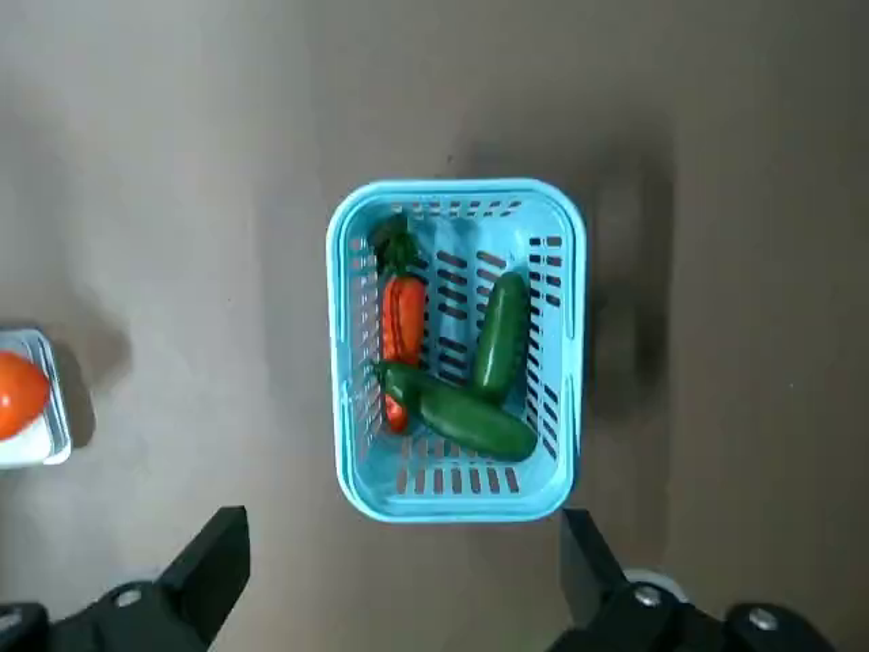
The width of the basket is 198 mm.
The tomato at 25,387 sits 497 mm from the camera.
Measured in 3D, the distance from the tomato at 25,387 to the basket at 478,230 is 467 mm.
